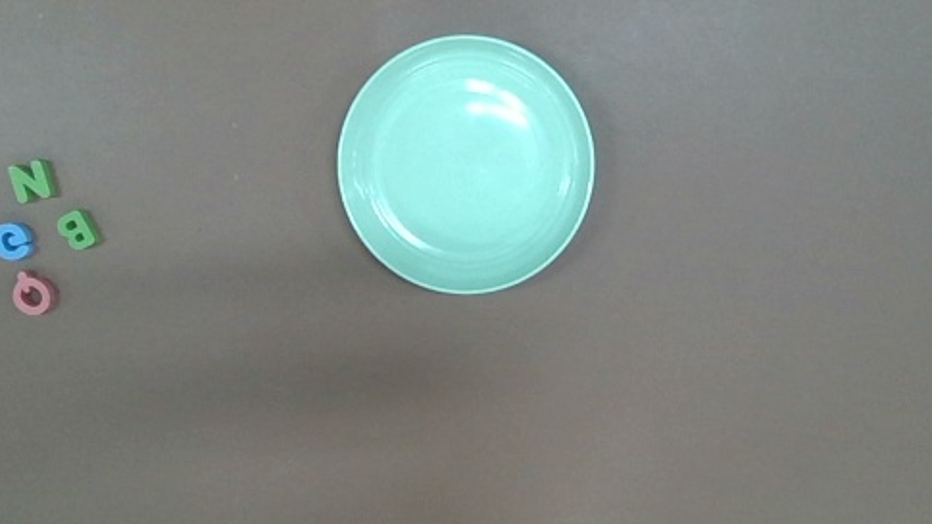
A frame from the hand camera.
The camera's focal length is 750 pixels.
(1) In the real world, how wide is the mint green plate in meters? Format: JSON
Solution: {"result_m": 0.20}
